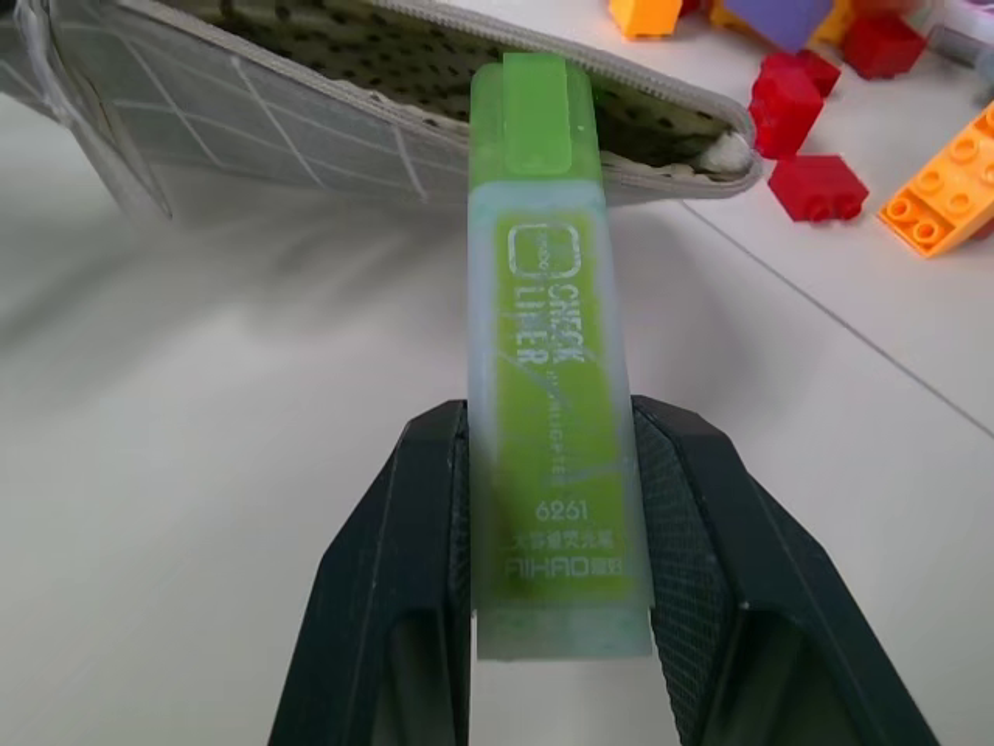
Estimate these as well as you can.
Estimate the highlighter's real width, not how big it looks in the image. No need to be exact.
2 centimetres.

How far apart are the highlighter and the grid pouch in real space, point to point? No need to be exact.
8 centimetres.

